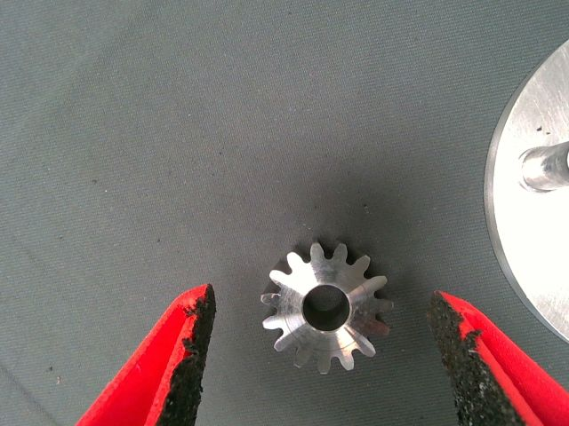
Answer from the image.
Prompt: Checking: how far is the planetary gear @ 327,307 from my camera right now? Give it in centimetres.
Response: 11.3 cm.

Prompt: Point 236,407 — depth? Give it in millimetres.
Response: 132 mm.

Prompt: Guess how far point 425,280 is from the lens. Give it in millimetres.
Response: 129 mm.

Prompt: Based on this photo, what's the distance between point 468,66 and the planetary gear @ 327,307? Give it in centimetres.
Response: 10.2 cm.

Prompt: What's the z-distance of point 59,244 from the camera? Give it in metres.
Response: 0.136 m.

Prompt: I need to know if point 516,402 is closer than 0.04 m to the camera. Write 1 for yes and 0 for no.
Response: 0

